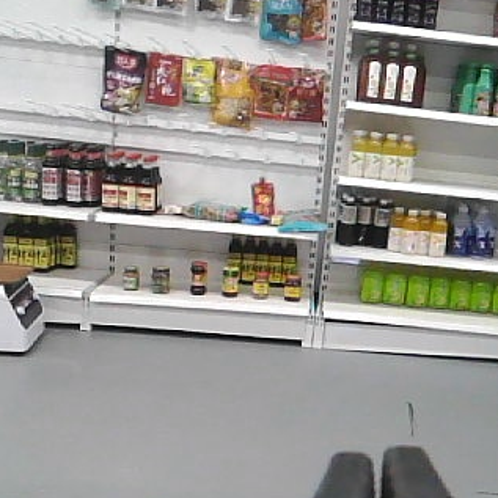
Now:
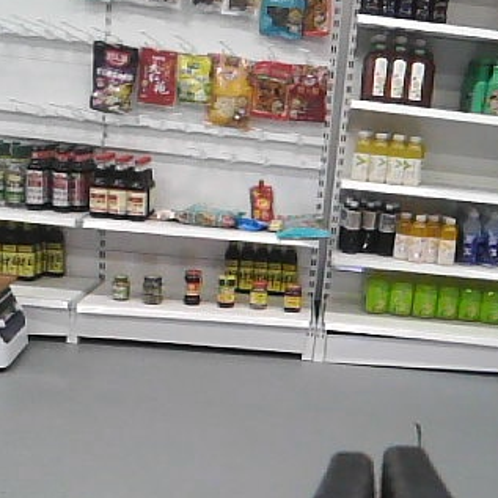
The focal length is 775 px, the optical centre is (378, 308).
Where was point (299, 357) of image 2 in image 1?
[299, 343]
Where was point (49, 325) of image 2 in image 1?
[64, 314]
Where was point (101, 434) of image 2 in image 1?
[117, 411]
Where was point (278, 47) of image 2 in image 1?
[278, 52]
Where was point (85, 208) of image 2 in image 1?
[97, 203]
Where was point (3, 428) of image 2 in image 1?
[27, 405]
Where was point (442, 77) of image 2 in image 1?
[432, 80]
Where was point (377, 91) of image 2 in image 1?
[372, 93]
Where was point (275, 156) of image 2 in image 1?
[276, 154]
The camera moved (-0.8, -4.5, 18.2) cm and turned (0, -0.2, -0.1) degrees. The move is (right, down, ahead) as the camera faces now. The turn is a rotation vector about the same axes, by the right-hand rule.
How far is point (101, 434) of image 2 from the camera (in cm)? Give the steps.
In image 1: (117, 411)
Lens distortion: small
Without the rotation = (117, 411) rotated by (0, 0.2, 0.1) degrees = (120, 410)
Parallax in y = 410 - 434 = -24 px
Pixels from centre = 410 - 308 = 102 px
Depth = (focal length · move down - pixels from centre · move ahead) / parallax = (775 · (-4.5) - 102 · 18.2) / (-24) = (-3487.5 - 1856.4) / (-24) = -5343.9 / (-24) = 222.7 cm
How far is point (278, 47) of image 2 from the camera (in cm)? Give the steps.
In image 1: (278, 52)
Lens distortion: small
Without the rotation = (278, 52) rotated by (0, 0.2, 0.1) degrees = (281, 52)
Parallax in y = 52 - 47 = 5 px, too small to triangulate
Depth by eye ≈ 305.6 cm
